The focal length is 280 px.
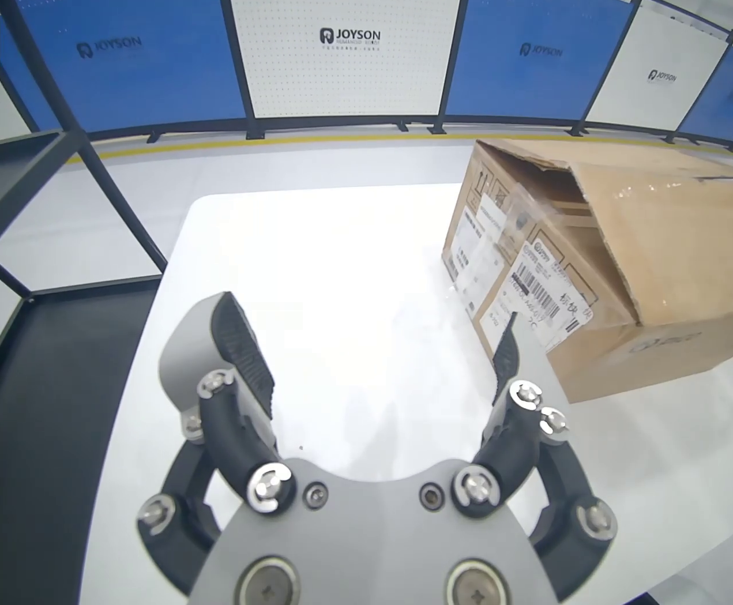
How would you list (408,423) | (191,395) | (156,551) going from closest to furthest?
1. (156,551)
2. (191,395)
3. (408,423)

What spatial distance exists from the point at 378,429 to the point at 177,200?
5.891 feet

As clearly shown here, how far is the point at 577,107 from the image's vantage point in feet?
7.54

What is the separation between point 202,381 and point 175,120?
2627mm

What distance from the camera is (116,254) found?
1.24 meters

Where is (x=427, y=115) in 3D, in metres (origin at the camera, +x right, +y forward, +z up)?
(0.497, 2.194, 1.535)

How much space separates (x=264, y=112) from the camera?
1.99 metres

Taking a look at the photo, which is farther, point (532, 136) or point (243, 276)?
point (532, 136)

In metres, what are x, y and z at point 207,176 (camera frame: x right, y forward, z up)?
(-0.990, 1.705, 0.788)

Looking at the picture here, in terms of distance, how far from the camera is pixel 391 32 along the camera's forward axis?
1.74m

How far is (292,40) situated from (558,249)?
91.21 inches

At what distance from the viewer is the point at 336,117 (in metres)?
2.11

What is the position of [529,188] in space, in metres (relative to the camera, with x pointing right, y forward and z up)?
(0.137, 0.225, 0.097)

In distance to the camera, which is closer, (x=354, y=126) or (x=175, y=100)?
(x=175, y=100)

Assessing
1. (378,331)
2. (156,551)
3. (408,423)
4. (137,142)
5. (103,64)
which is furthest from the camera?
(137,142)

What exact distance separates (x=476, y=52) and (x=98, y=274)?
106.40 inches

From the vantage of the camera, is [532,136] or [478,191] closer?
[478,191]

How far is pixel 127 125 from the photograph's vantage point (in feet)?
6.14

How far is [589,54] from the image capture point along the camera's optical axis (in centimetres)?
194.2

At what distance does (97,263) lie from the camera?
120.2 centimetres

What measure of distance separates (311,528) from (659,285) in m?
0.21

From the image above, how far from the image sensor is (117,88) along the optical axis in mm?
1691

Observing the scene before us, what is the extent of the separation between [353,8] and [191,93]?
1197 millimetres
